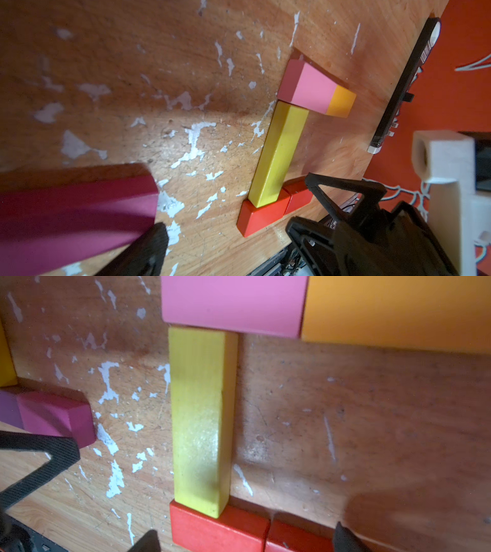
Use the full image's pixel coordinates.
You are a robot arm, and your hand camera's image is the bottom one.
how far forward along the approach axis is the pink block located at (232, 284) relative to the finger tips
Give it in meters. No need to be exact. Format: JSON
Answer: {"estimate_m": 0.03}
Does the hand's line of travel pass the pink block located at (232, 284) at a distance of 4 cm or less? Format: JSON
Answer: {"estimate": false}
